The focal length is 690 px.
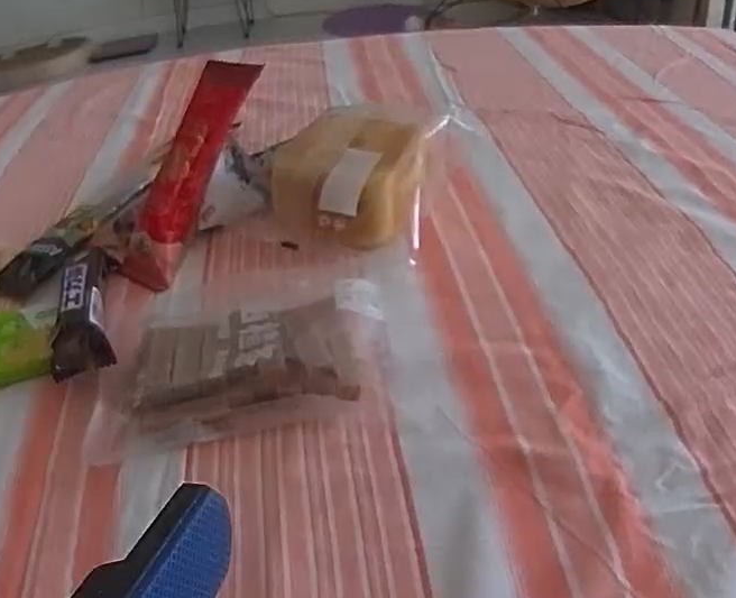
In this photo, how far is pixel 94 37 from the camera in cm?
267.6

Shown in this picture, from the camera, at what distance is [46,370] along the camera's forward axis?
0.304 metres

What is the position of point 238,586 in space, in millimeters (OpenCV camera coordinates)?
(-46, 94, 214)

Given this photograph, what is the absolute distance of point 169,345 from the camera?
0.289m

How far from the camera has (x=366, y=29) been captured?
2448 millimetres

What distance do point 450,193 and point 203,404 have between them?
216 mm

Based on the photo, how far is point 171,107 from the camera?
1.870ft

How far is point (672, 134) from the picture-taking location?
470mm

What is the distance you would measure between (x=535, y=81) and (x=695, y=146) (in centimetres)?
16.6

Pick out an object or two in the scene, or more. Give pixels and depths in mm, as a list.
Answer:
- orange-striped tablecloth (667, 287): 323 mm

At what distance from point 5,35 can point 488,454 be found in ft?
10.302

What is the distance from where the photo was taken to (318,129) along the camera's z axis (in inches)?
14.77

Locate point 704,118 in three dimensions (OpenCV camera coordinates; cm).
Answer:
(26.7, -14.8, 49.6)

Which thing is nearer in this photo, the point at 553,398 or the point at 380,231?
the point at 553,398

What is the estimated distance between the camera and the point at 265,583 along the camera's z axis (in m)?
0.215

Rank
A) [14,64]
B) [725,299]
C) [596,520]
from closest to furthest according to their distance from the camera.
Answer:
[596,520]
[725,299]
[14,64]

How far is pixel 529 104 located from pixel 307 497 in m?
0.391

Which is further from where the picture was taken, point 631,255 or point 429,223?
point 429,223
